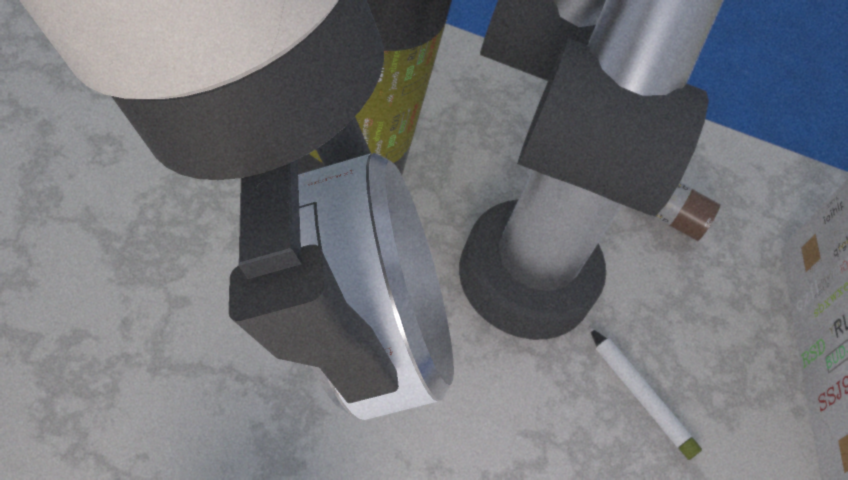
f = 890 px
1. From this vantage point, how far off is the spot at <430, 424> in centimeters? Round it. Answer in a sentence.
I'd estimate 56 cm.
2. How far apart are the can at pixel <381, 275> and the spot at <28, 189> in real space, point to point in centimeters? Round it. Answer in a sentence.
The distance is about 43 cm.
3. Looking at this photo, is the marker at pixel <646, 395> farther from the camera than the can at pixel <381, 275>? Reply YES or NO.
YES
